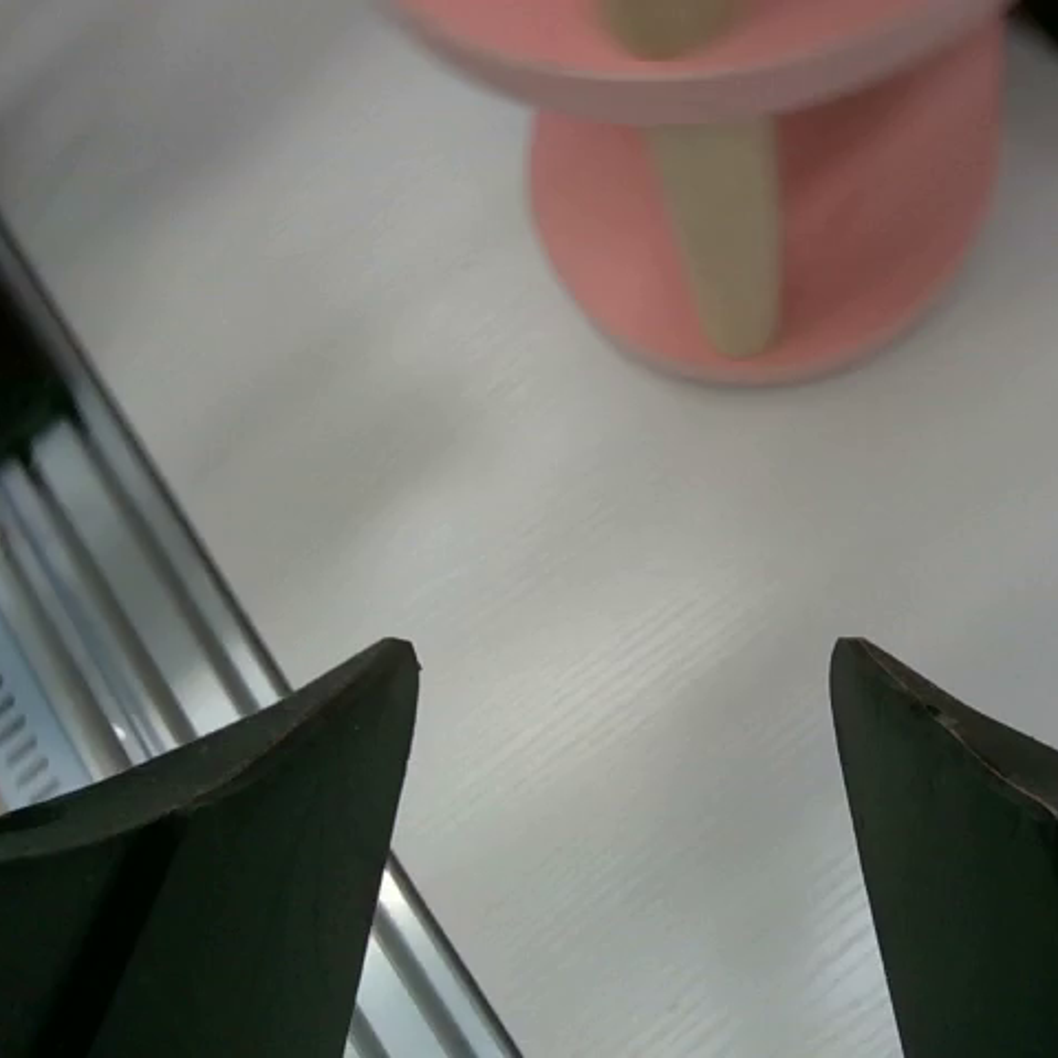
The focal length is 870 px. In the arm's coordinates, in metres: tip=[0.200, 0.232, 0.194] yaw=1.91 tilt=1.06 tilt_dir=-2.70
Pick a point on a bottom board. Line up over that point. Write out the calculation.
Bottom board: at (889, 199)
Where the gripper would land: (712, 676)
Error right in the image ~ 0.069 m
Error up in the image ~ 0.174 m
Image right, in the arm's axes = (cos(yaw), sin(yaw)) = (cos(1.91), sin(1.91)) = (-0.333, 0.943)
Image up, in the arm's axes = (-sin(yaw), cos(yaw)) = (-0.943, -0.333)
Move = error right * image right + error up * image up = 0.069 * (-0.333, 0.943) + 0.174 * (-0.943, -0.333) = (-0.187, 0.007) m
New position = tip + move = (0.200, 0.232) + (-0.187, 0.007) = (0.013, 0.239) m
Distance to move = sqrt((-0.187)**2 + 0.007**2) = 0.187 m
Lined up before the move (within 0.02 m)? 0.187 >= 0.02, so no
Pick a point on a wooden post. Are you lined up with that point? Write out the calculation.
Wooden post: at (717, 243)
Where the gripper would land: (712, 676)
Error right in the image ~ 0.011 m
Error up in the image ~ 0.117 m
Image right, in the arm's axes = (cos(yaw), sin(yaw)) = (cos(1.91), sin(1.91)) = (-0.333, 0.943)
Image up, in the arm's axes = (-sin(yaw), cos(yaw)) = (-0.943, -0.333)
Move = error right * image right + error up * image up = 0.011 * (-0.333, 0.943) + 0.117 * (-0.943, -0.333) = (-0.114, -0.029) m
New position = tip + move = (0.200, 0.232) + (-0.114, -0.029) = (0.086, 0.203) m
Distance to move = sqrt((-0.114)**2 + (-0.029)**2) = 0.118 m
Lined up (within 0.02 m)? 0.118 >= 0.02, so no
